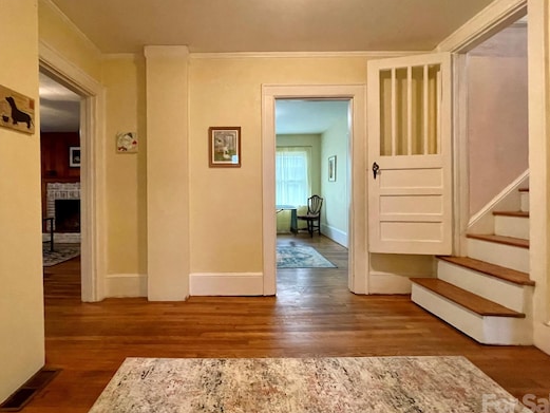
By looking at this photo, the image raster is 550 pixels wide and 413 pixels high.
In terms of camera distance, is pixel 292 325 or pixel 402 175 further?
pixel 402 175

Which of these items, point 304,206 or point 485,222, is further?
point 304,206

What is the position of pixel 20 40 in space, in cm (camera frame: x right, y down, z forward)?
(-125, -82, 147)

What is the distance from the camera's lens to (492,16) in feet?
7.84

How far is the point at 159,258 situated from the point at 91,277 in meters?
0.66

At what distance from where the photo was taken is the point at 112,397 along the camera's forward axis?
1.40 metres

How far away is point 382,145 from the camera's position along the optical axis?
122 inches

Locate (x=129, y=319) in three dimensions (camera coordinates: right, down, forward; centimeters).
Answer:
(-115, 89, 238)

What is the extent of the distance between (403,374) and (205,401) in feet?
3.36

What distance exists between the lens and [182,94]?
2.85 m

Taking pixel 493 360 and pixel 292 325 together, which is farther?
pixel 292 325

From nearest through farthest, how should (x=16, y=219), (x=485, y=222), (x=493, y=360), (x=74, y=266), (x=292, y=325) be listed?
(x=16, y=219), (x=493, y=360), (x=292, y=325), (x=485, y=222), (x=74, y=266)

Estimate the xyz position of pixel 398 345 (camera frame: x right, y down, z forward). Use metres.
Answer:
(0.77, 0.88, 2.02)

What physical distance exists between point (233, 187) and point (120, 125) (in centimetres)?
124

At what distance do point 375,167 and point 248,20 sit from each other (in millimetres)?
1634

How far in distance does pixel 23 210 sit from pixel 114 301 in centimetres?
160

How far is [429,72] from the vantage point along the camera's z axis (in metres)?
3.07

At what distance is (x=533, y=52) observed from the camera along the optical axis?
6.85ft

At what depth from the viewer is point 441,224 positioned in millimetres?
2850

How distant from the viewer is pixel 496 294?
2.25 meters

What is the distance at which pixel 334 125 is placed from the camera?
6.97m

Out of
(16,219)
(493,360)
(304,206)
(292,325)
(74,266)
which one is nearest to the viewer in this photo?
(16,219)

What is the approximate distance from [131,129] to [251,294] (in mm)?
1970
